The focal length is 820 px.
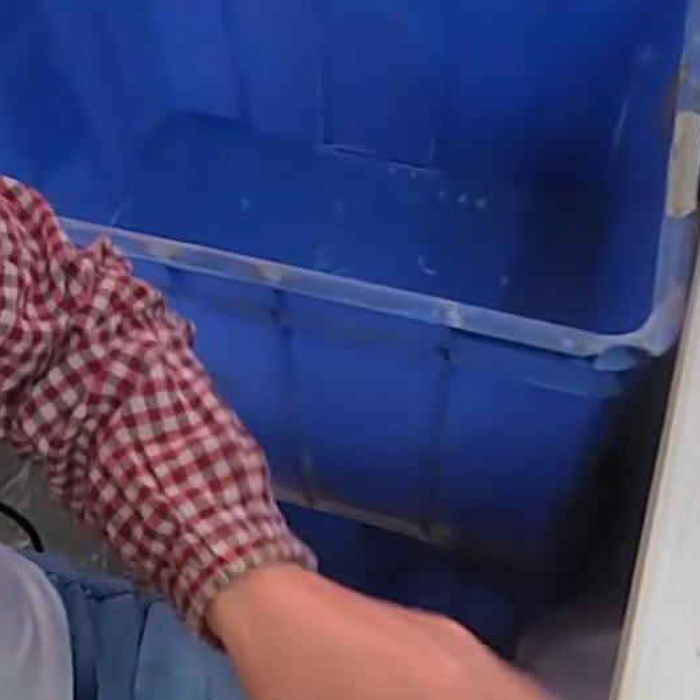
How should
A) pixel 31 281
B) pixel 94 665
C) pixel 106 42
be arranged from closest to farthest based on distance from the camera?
pixel 31 281
pixel 94 665
pixel 106 42

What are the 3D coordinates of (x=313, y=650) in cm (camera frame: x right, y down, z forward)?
(-1.2, 10.0, 28.1)

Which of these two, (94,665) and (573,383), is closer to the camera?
(94,665)

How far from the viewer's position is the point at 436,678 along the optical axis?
0.890 ft

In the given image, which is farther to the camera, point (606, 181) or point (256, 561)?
point (606, 181)

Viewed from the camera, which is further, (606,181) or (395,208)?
(395,208)

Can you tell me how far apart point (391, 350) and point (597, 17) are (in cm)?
46.7

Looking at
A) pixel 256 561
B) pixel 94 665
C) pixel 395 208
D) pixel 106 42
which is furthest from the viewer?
pixel 395 208

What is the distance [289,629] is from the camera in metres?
0.286

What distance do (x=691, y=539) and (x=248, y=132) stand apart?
2.438 feet

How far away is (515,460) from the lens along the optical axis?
1.957 feet

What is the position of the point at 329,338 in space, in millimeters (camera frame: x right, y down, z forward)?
(-13, -8, 515)

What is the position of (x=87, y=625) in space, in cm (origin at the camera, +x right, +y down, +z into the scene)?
(-14.2, 14.9, 45.5)

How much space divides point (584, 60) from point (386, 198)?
26.6 cm

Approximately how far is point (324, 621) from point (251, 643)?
2.6 cm

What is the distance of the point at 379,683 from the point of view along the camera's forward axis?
0.892 ft

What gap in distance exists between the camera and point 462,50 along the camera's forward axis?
34.12 inches

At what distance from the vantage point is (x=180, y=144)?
0.900 metres

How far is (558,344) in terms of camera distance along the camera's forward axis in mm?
439

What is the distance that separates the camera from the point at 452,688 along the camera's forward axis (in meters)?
0.269

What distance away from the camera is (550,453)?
0.586 m

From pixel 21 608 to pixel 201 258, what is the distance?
207 mm

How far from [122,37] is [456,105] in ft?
1.223
